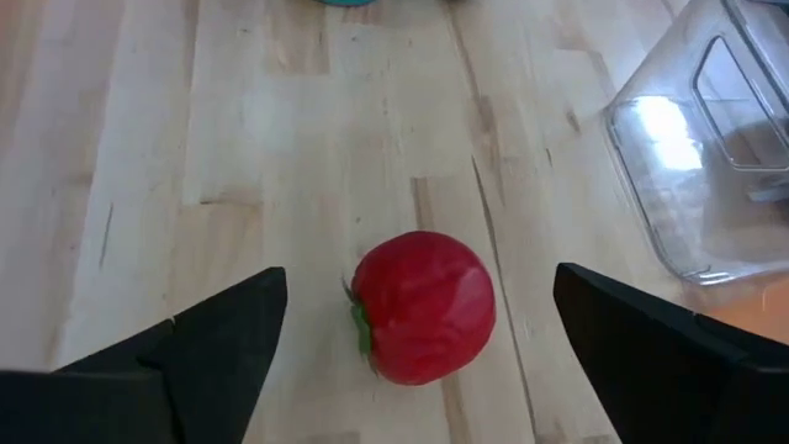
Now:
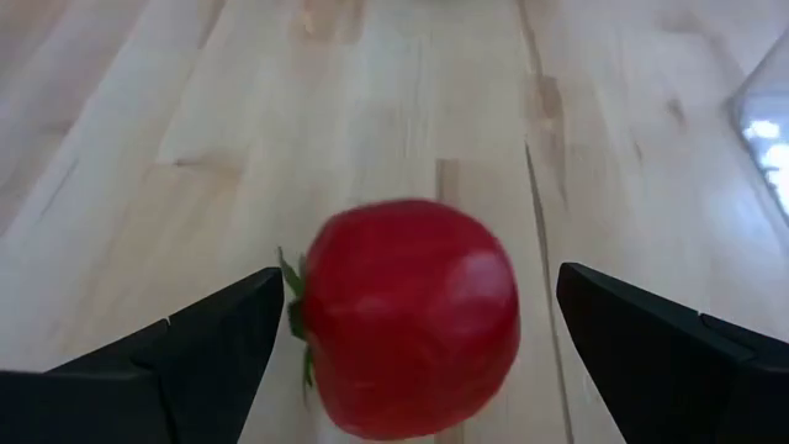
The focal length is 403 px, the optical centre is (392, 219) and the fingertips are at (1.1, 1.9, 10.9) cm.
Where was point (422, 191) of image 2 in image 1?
[404, 207]
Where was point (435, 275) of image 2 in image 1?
[448, 288]
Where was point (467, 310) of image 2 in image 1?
[469, 305]
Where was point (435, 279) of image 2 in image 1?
[449, 290]
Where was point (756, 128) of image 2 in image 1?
[624, 133]
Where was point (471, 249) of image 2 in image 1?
[469, 270]
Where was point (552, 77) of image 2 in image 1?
[486, 95]
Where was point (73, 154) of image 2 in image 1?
[105, 204]
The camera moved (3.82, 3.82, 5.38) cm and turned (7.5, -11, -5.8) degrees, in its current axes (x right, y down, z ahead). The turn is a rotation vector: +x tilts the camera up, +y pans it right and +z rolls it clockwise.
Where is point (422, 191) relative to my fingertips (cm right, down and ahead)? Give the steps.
Match in image 1: (404, 207)
Lens distortion: small
With the camera's turn undone = (404, 207) rotated by (-7.5, 11, 5.8) degrees = (482, 266)
Parallax in y = 266 − 191 = 75 px
Pixels from centre = 266 − 219 = 47 px
Depth = (focal length × move down − pixels from centre × move ahead) / parallax = (403 × 3.82 − 47 × 5.38) / 75 = (1539.46 − 252.86) / 75 = 1286.6 / 75 = 17.2 cm
Right of the camera = (x − centre x) × depth / focal length = (422 − 392) × 17.2 / 403 = 1.3 cm
Down from the camera = (y − centre y) × depth / focal length = (191 − 219) × 17.2 / 403 = -1.2 cm
Offset = (right, down, depth) − fingertips = (1.3, -1.2, 17.2) − (1.1, 1.9, 10.9) = (0.2, -3.1, 6.3) cm
Would the fingertips close on that exact spot? no
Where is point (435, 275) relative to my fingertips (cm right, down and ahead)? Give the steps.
Match in image 1: (448, 288)
Lens distortion: small
With the camera's turn undone = (448, 288) rotated by (-7.5, 11, 5.8) degrees = (523, 358)
Parallax in x = 523 − 435 = 88 px
Pixels from centre = 523 − 392 = 131 px
Depth = (focal length × move right − pixels from centre × move ahead) / parallax = (403 × 3.82 − 131 × 5.38) / 88 = (1539.46 − 704.78) / 88 = 834.68 / 88 = 9.5 cm
Right of the camera = (x − centre x) × depth / focal length = (435 − 392) × 9.5 / 403 = 1.0 cm
Down from the camera = (y − centre y) × depth / focal length = (275 − 219) × 9.5 / 403 = 1.3 cm
Offset = (right, down, depth) − fingertips = (1.0, 1.3, 9.5) − (1.1, 1.9, 10.9) = (-0.1, -0.6, -1.4) cm
Would the fingertips close on that exact spot? yes
